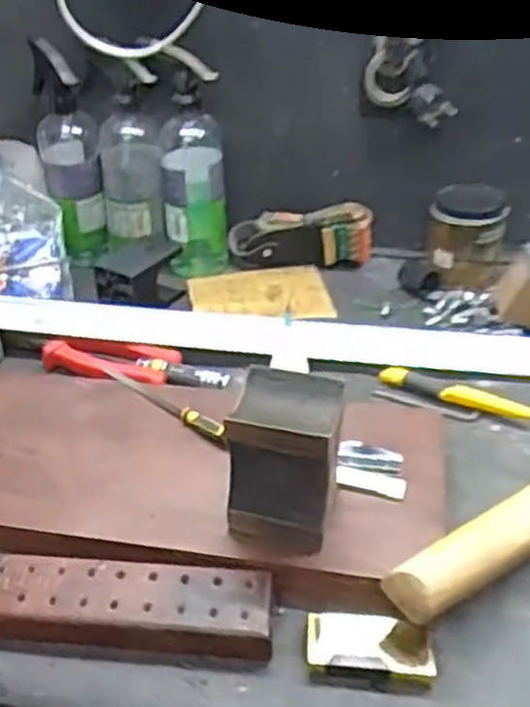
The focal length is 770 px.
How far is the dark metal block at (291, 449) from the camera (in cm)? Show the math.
Edges: (289, 371), (269, 546)
Actual span ≈ 11.1 cm
Span in the image = √((289 − 269)² + (546 − 371)²) = 176 px
Depth = focal length × actual span ÷ span in the image = 770 × 11.1 ÷ 176 = 48.6 cm
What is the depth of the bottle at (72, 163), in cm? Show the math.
Edges: (54, 47), (73, 259)
Actual span ≈ 23.6 cm
Span in the image = √((73 − 54)² + (259 − 47)²) = 213 px
Depth = focal length × actual span ÷ span in the image = 770 × 23.6 ÷ 213 = 85.3 cm
